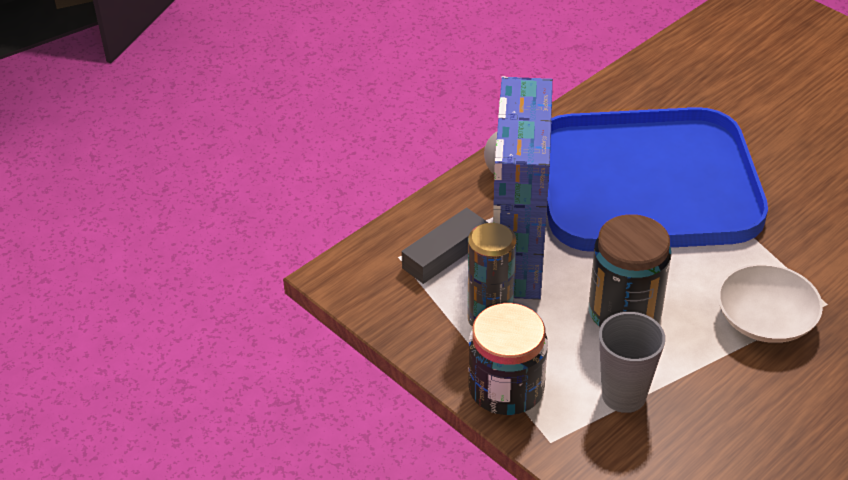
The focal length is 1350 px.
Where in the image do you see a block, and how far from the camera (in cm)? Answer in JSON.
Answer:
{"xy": [440, 246], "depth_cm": 162.9}

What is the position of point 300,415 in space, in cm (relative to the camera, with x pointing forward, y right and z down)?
(250.8, -22.9, 32.6)

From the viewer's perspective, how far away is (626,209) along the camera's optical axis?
171.0 cm

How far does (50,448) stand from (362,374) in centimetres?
58.8

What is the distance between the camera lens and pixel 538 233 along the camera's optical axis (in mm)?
1528

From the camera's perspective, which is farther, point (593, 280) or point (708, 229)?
point (708, 229)

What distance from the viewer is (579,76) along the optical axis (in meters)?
3.24

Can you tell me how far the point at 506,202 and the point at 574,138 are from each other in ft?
1.13

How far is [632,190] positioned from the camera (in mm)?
1735

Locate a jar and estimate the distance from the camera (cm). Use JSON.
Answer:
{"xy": [629, 268], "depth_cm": 148.1}

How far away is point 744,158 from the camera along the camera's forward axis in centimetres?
176.6

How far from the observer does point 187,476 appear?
2.41 meters

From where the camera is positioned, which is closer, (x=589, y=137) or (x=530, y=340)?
(x=530, y=340)

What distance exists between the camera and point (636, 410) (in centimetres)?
148.1

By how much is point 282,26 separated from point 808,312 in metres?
2.10

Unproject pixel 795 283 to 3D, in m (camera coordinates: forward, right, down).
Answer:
(1.586, 0.436, 0.051)

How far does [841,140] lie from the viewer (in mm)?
1806

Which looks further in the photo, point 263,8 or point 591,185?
point 263,8

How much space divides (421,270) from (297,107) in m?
1.62
